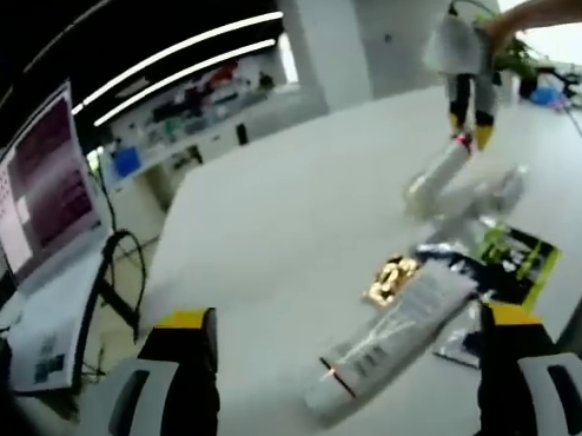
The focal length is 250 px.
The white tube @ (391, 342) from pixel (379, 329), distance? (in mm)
A string stretched from the white tube @ (391, 342) to pixel (379, 329) would measure 16 mm.

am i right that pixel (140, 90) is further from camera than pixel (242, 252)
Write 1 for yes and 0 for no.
1

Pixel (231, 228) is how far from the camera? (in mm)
The depth of pixel (231, 228) is 470 mm.

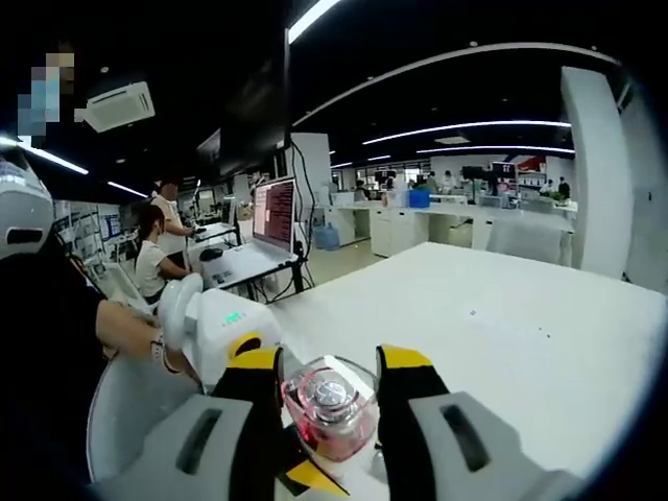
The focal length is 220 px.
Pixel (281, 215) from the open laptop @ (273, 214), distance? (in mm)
A string stretched from pixel (281, 215) to the open laptop @ (273, 214) would measure 54 mm.

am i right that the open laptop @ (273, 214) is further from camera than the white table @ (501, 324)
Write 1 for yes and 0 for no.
1

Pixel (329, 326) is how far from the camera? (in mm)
The depth of pixel (329, 326) is 512 mm.

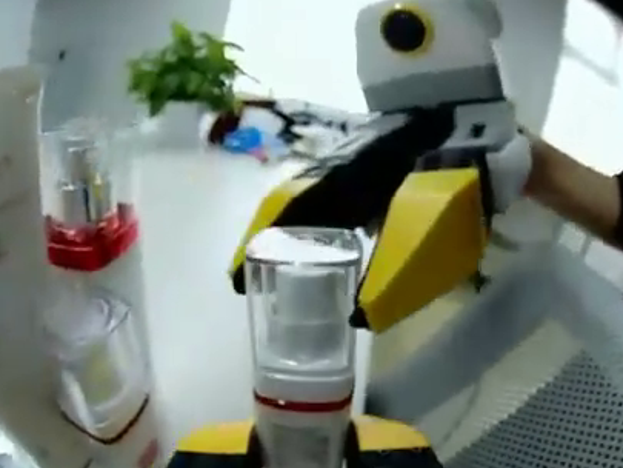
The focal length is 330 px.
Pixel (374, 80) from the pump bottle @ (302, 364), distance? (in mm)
A string stretched from pixel (374, 80) to the pump bottle @ (302, 364) would measure 141 mm.

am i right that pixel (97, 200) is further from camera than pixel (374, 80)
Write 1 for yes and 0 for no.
0

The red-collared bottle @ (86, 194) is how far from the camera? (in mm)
The depth of the red-collared bottle @ (86, 194) is 90 mm.

